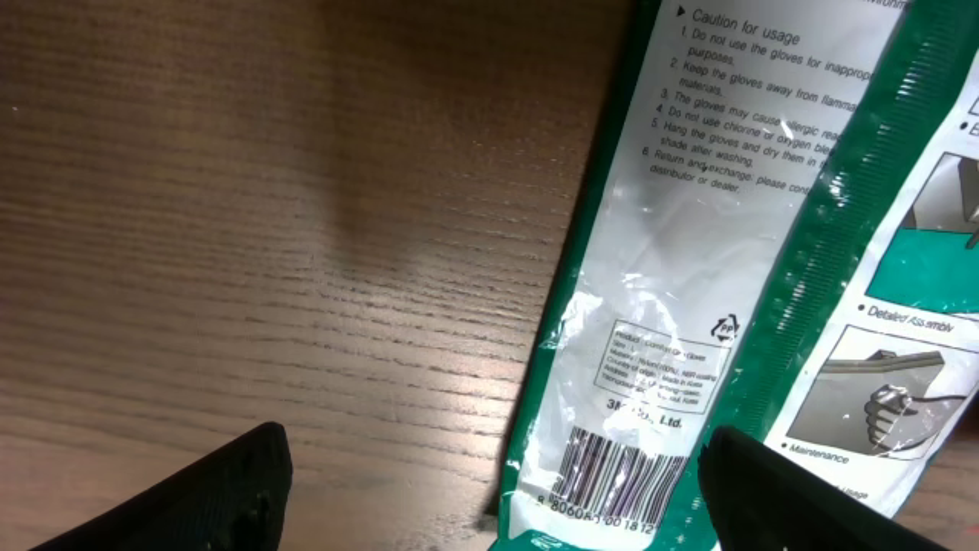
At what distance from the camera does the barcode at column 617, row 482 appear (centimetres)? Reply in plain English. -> The z-distance from the camera to the barcode at column 617, row 482 is 15.2cm.
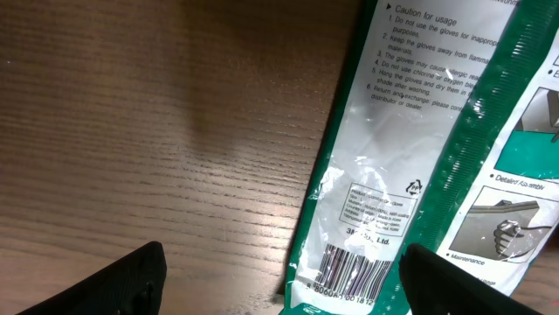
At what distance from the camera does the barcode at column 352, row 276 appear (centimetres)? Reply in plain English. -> The z-distance from the camera to the barcode at column 352, row 276 is 15.2cm.
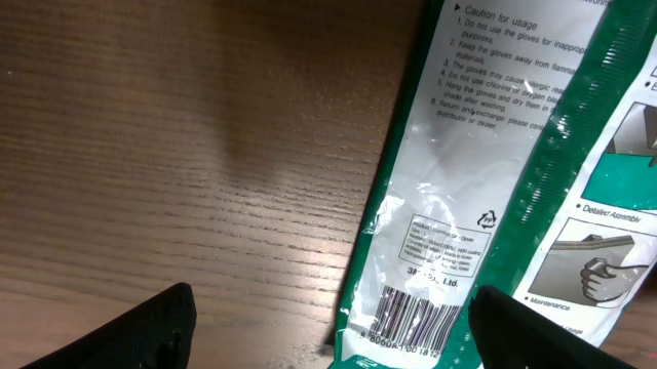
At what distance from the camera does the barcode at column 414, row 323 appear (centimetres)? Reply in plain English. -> The z-distance from the camera to the barcode at column 414, row 323 is 15.2cm.
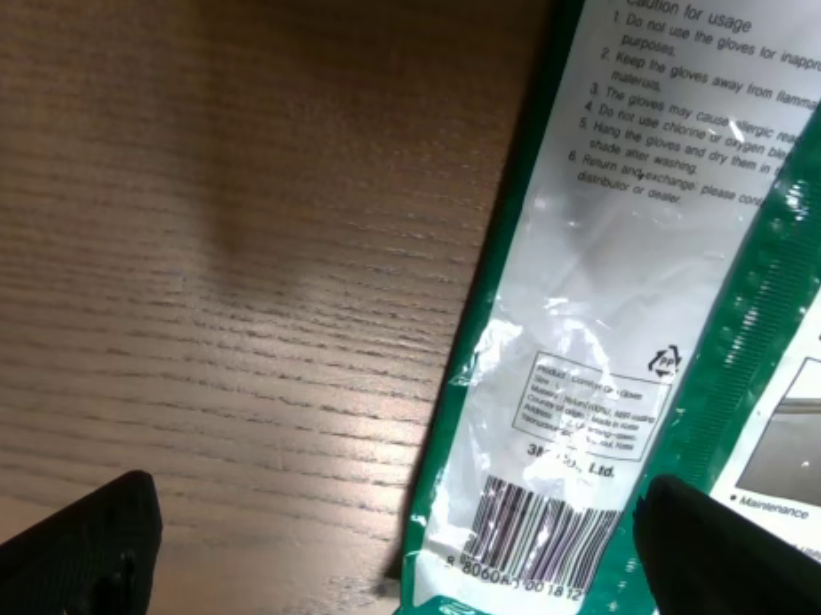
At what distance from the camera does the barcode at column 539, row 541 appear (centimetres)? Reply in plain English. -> The z-distance from the camera to the barcode at column 539, row 541 is 15.2cm.
